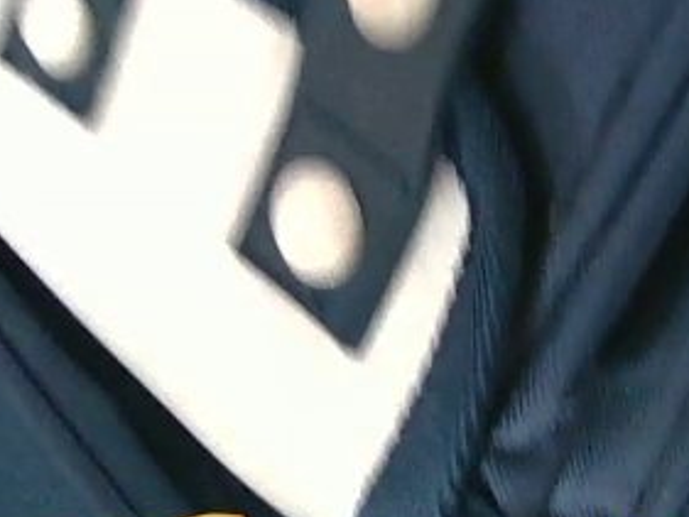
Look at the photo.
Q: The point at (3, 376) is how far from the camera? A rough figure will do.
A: 16 centimeters
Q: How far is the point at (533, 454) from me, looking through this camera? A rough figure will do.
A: 11 centimeters
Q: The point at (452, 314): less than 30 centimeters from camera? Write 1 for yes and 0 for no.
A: 1
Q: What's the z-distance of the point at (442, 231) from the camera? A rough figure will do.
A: 11 centimeters
